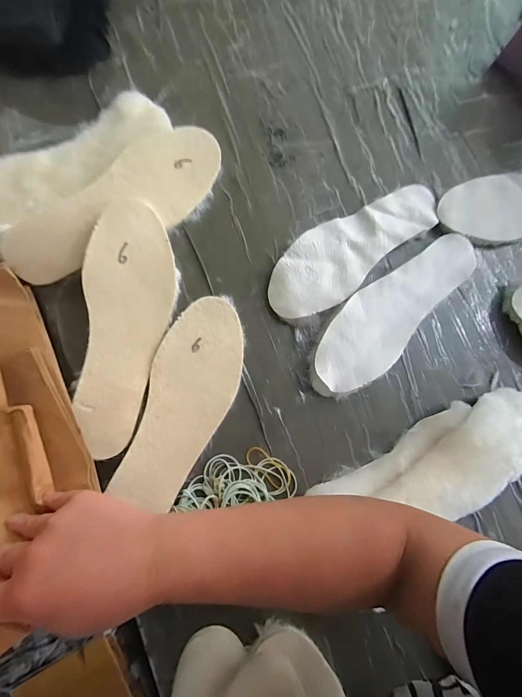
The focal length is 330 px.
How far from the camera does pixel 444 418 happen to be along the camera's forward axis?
37.8cm

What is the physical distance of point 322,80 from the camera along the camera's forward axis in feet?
1.524

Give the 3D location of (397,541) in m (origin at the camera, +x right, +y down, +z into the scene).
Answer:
(0.103, 0.146, 0.248)

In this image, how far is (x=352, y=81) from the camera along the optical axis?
46.9cm

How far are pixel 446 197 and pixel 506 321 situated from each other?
18.2 centimetres

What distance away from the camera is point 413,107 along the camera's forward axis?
472 mm

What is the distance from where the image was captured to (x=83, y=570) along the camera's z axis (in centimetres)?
21.8

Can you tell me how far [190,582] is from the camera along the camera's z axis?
0.764 feet

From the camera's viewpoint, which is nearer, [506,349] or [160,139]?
[160,139]

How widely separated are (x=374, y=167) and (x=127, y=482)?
49.9cm

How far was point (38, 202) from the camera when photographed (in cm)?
36.5

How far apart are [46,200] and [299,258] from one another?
29.3 centimetres

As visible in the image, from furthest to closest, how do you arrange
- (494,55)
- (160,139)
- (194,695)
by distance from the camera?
(494,55), (160,139), (194,695)

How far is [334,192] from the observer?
1.445 ft

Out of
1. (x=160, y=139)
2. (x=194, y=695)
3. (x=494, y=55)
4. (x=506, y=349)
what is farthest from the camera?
(x=494, y=55)

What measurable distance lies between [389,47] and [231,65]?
0.240 metres

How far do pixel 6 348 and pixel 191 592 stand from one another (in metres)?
0.288

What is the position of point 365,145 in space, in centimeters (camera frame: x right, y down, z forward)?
(14.6, -28.4, 45.7)

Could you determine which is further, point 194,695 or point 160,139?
point 160,139

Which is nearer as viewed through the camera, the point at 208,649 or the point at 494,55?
the point at 208,649

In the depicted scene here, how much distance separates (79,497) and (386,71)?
64.8cm

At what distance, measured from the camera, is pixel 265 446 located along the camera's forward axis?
0.378 m

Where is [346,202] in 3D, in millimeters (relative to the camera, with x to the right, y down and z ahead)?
(115, -197, 440)
